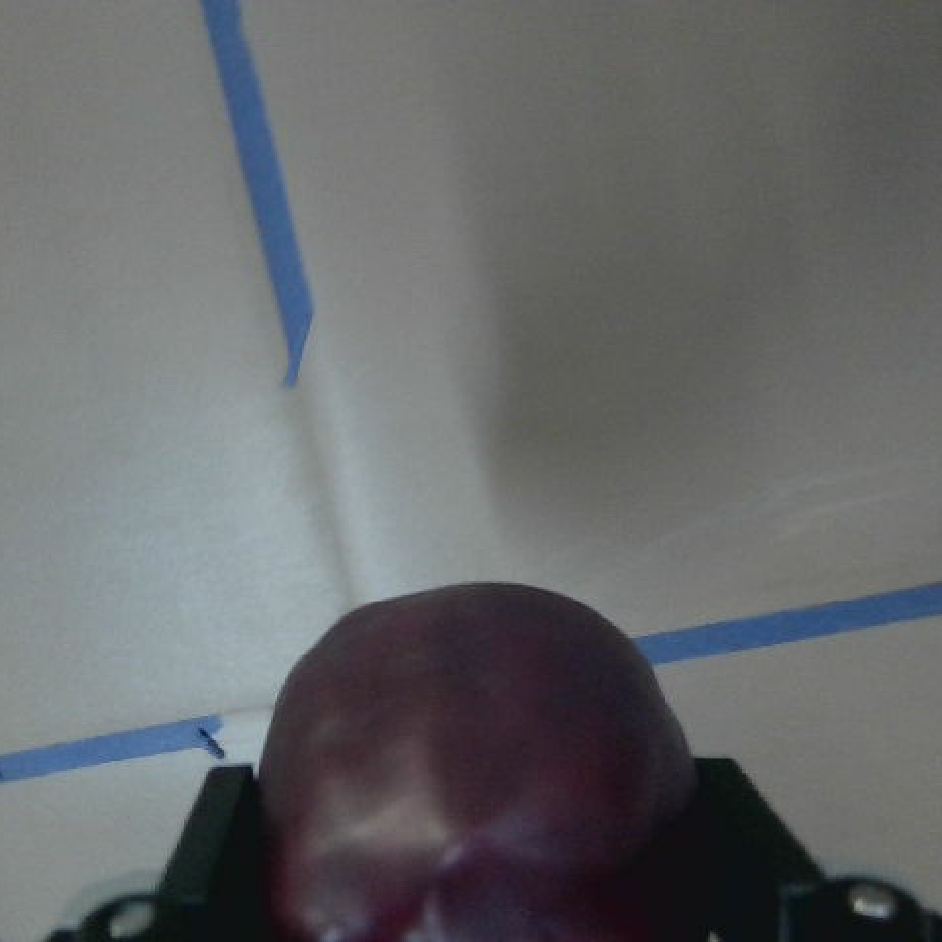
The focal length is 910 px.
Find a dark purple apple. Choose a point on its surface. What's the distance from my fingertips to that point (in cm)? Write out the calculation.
Where the fingertips would meet: pixel (469, 806), depth ≈ 16.0 cm
Dark purple apple: pixel (477, 764), depth ≈ 12.0 cm
Ahead = object depth - fingertip depth = 12.0 - 16.0 = -4.0 cm
Right of the fingertips ≈ -0.2 cm
Down from the fingertips ≈ -2.0 cm
Total distance = √(ahead² + right² + down²) = √((-4.0)² + (-0.2)² + (-2.0)²) = 4.5 cm
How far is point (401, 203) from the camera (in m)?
0.254
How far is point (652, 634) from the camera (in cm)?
28.2
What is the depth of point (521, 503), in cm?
27.4
